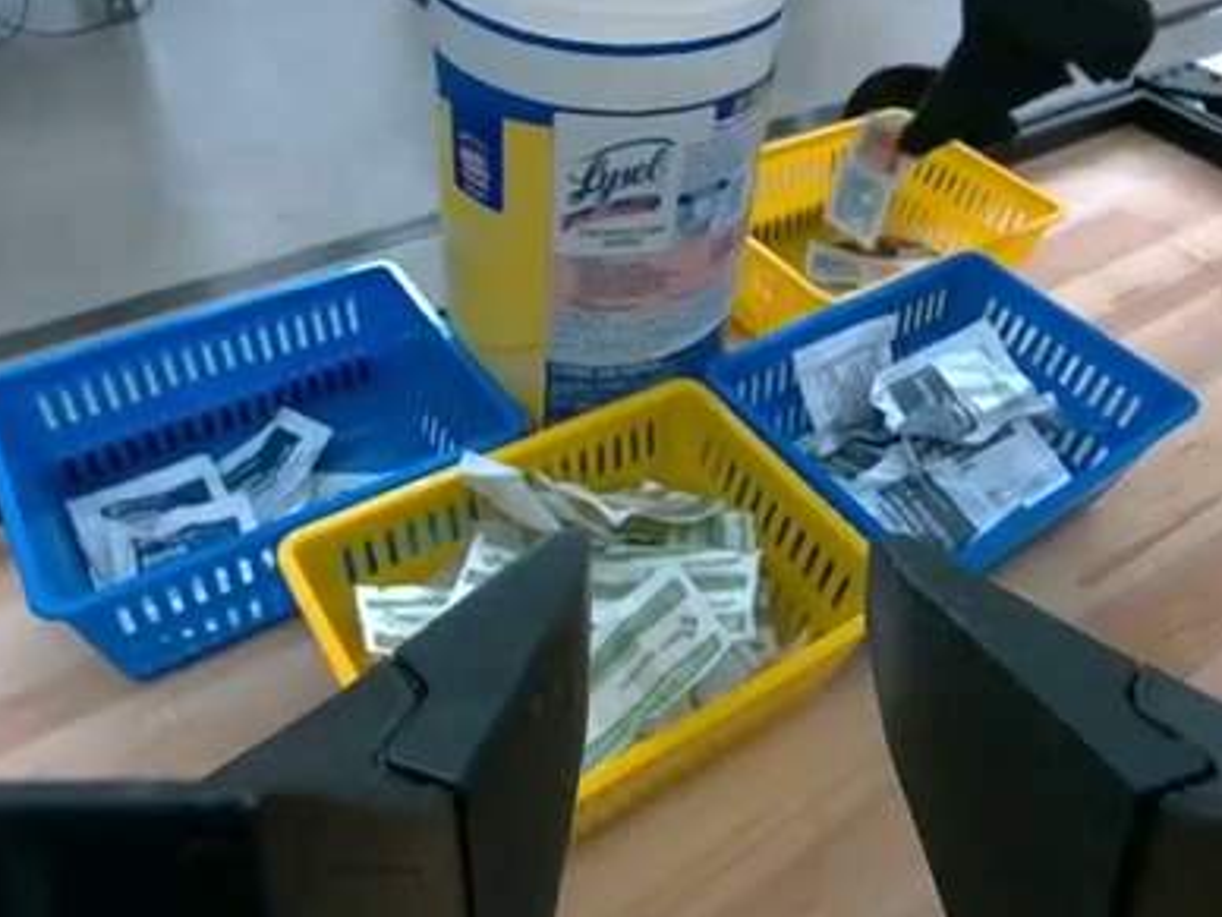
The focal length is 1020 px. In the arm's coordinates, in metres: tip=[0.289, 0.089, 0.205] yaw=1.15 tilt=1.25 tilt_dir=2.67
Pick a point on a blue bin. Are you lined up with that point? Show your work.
Blue bin: pixel (332, 345)
Going straight down, the gripper lands: below the picture
Offset right in the picture ≈ -0.110 m
Offset up in the picture ≈ 0.259 m
Picture right, in the arm's axes = (cos(yaw), sin(yaw)) = (cos(1.15), sin(1.15)) = (0.408, 0.913)
Picture up, in the arm's axes = (-sin(yaw), cos(yaw)) = (-0.913, 0.408)
Move = offset right · picture right + offset up · picture up = -0.110 · (0.408, 0.913) + 0.259 · (-0.913, 0.408) = (-0.281, 0.005) m
Goal = tip + move = (0.289, 0.089) + (-0.281, 0.005) = (0.008, 0.094) m
Distance to move = √((-0.281)² + 0.005²) = 0.281 m
Lined up (within 0.02 m)? 0.281 ≥ 0.02, so no
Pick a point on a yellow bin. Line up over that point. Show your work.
Yellow bin: pixel (669, 436)
Going straight down, the gripper lands: below the picture
Offset right in the picture ≈ 0.021 m
Offset up in the picture ≈ 0.205 m
Picture right, in the arm's axes = (cos(yaw), sin(yaw)) = (cos(1.15), sin(1.15)) = (0.408, 0.913)
Picture up, in the arm's axes = (-sin(yaw), cos(yaw)) = (-0.913, 0.408)
Move = offset right · picture right + offset up · picture up = 0.021 · (0.408, 0.913) + 0.205 · (-0.913, 0.408) = (-0.179, 0.103) m
Goal = tip + move = (0.289, 0.089) + (-0.179, 0.103) = (0.110, 0.192) m
Distance to move = √((-0.179)² + 0.103²) = 0.207 m
Lined up before the move (within 0.02 m)? 0.207 ≥ 0.02, so no
